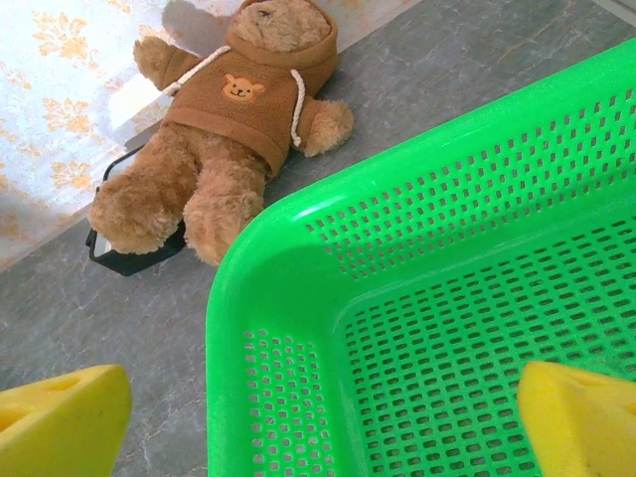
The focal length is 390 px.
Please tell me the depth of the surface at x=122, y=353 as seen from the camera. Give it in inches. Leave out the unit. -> 15.0
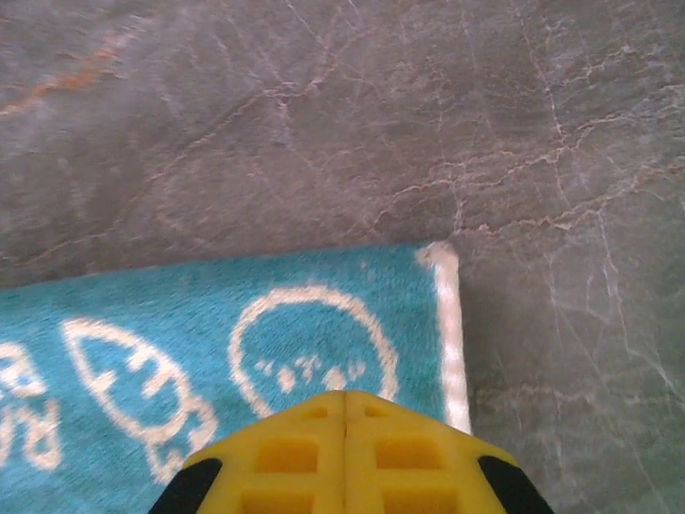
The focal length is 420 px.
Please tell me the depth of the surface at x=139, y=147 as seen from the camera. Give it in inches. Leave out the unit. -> 5.5
